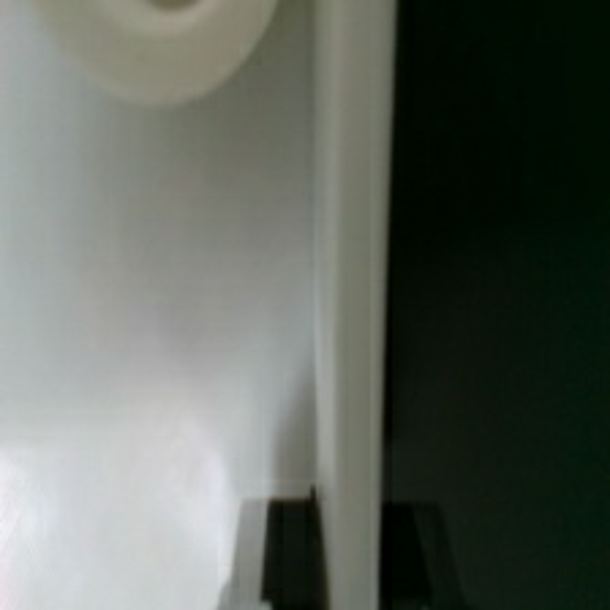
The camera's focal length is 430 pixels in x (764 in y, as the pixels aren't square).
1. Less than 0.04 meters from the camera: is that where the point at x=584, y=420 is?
no
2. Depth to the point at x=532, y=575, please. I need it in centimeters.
11.4 centimeters or so.
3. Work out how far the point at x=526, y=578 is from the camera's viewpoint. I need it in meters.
Approximately 0.114 meters.
